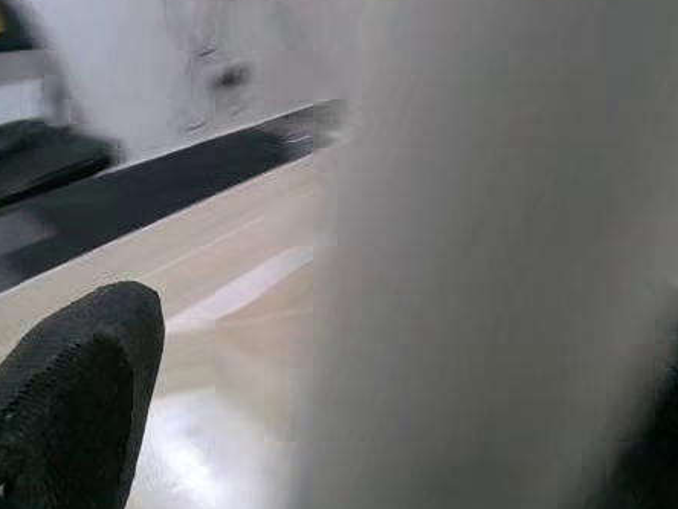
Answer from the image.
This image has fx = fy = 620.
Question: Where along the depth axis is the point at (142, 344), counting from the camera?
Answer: Around 9.0 centimeters.

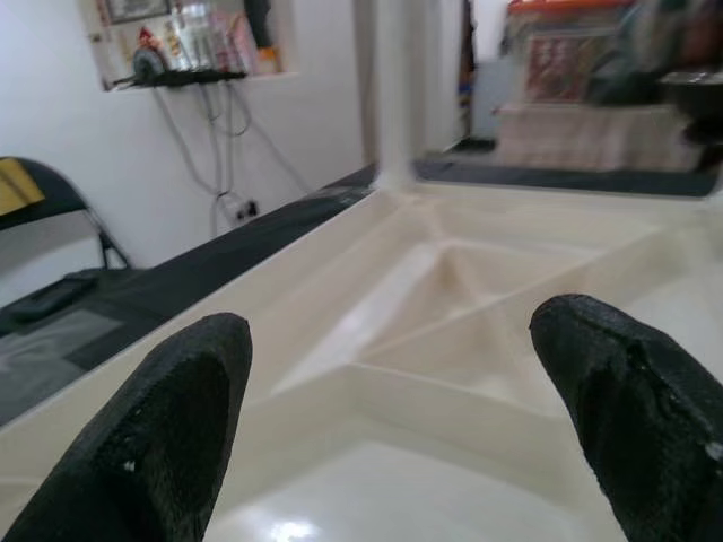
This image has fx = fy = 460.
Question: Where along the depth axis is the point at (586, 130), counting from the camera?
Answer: Around 116.7 centimeters.

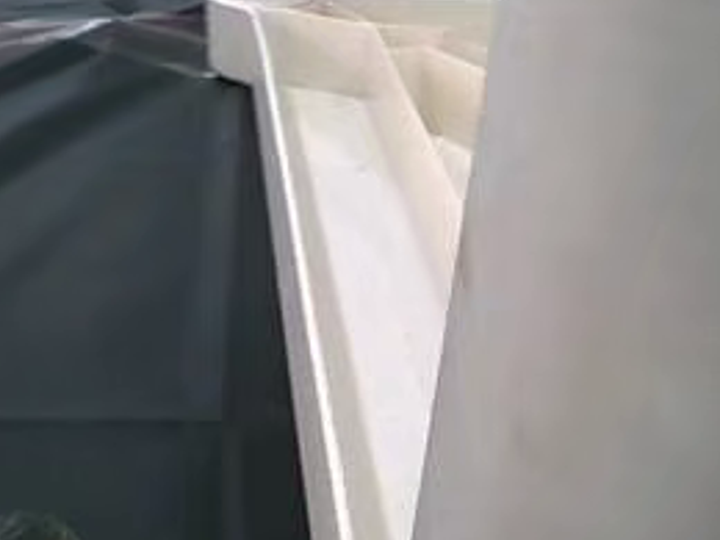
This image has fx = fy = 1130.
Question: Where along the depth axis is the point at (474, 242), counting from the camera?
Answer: Around 7.8 centimeters.

